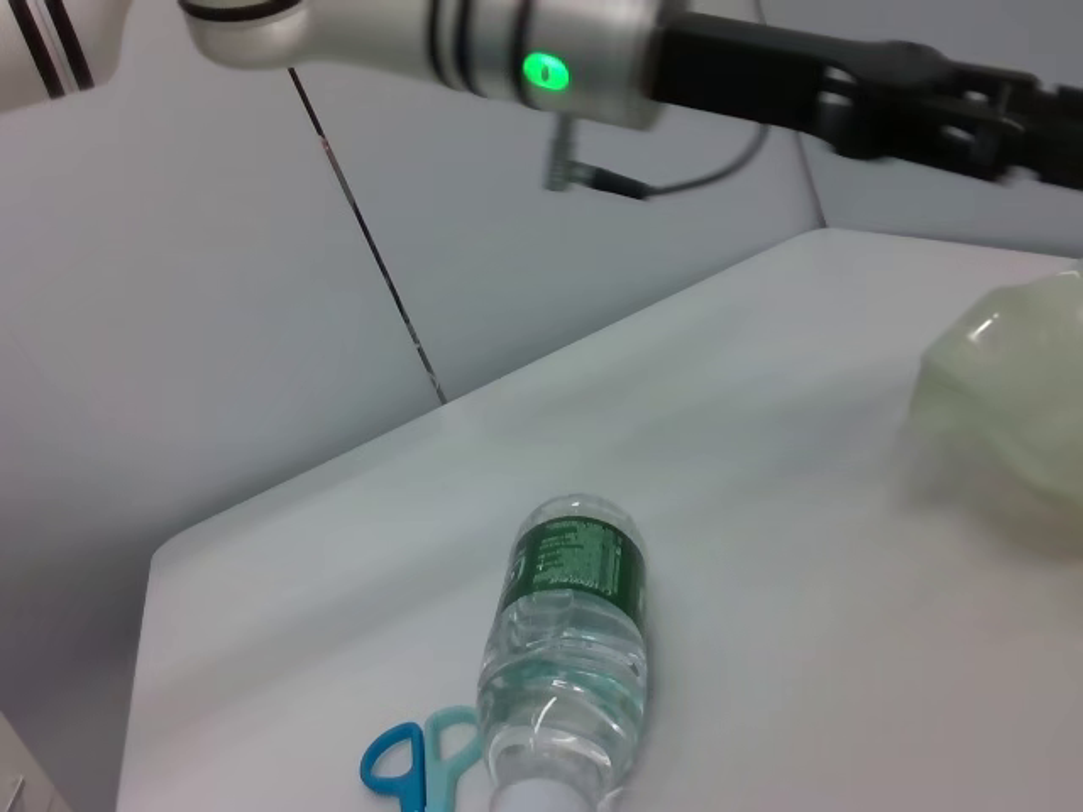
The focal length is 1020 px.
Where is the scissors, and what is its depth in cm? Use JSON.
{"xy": [423, 787], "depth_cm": 39.3}
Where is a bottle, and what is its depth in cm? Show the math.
Pixel: (562, 685)
Endpoints: (484, 653), (645, 653)
Size in pixels = 645 − 484 = 161 px
Actual size ≈ 5.8 cm
Distance = focal length × actual size / size in pixels = 1020 × 5.8 / 161 = 36.7 cm
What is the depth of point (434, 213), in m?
0.811
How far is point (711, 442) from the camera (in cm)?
57.7
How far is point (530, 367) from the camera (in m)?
0.820
